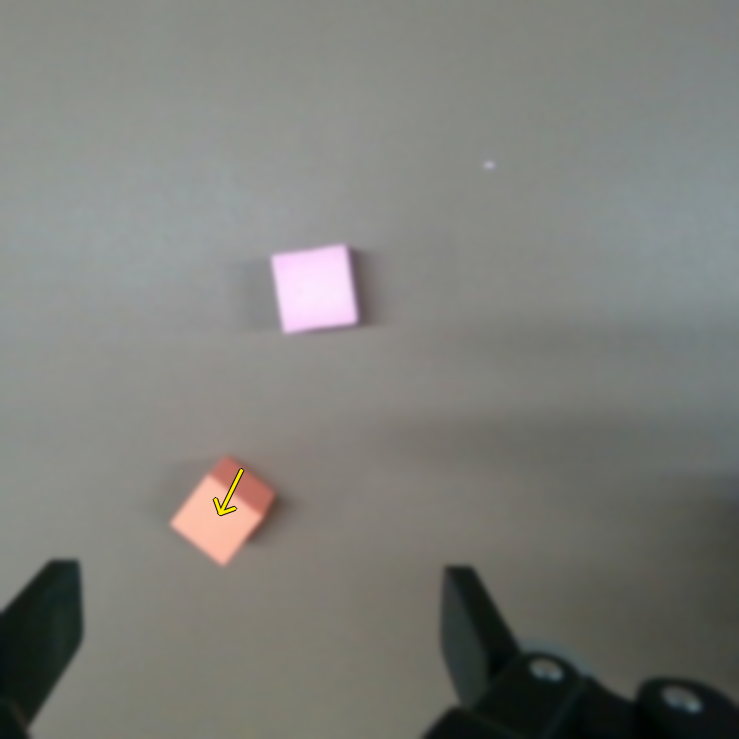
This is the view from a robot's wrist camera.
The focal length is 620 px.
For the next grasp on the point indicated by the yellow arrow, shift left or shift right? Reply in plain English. Left, judging by the image.
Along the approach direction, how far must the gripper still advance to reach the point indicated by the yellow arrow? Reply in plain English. 0.355 m from the fingertips.
